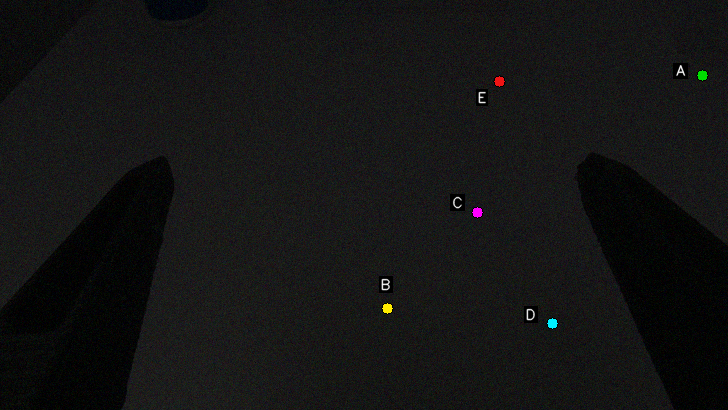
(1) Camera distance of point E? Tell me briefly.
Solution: Close to 41.4 centimetres.
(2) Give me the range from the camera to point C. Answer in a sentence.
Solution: I'd estimate 30.8 centimetres.
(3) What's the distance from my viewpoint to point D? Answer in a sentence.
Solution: It's about 25.5 centimetres away.
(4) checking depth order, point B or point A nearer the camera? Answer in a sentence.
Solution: That would be point B.
